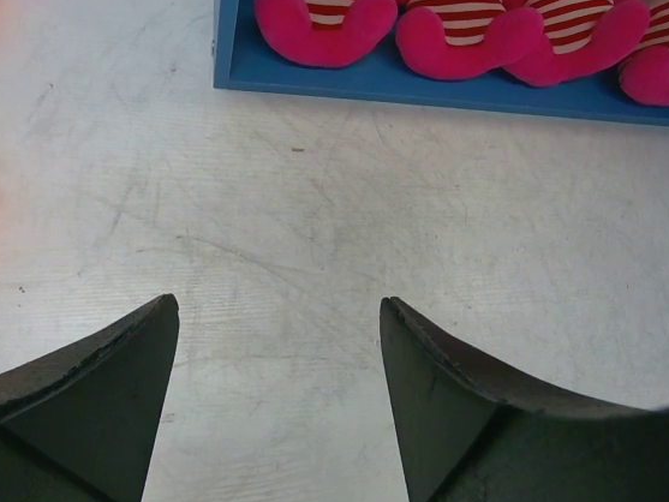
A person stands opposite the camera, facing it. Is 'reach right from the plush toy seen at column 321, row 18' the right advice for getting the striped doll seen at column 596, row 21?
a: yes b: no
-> b
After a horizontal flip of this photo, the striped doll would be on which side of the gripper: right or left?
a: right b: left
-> b
